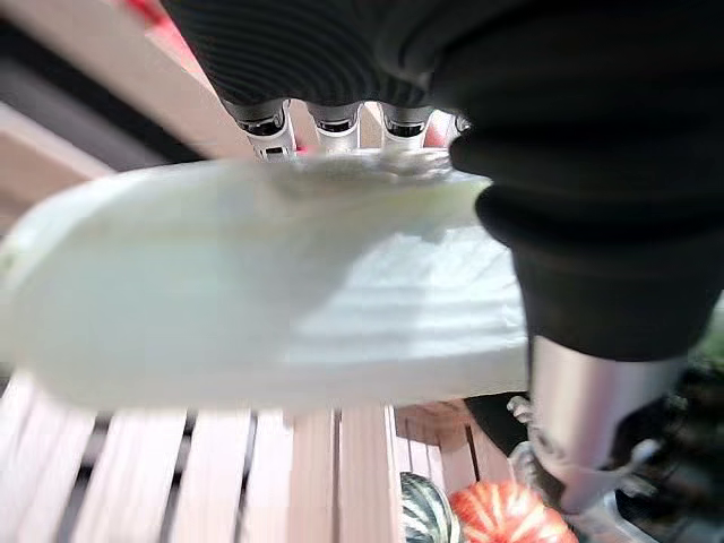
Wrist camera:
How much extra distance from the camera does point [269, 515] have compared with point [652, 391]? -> About 0.337 meters
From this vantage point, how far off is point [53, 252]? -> About 0.106 meters
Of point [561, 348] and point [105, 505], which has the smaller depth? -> Point [561, 348]
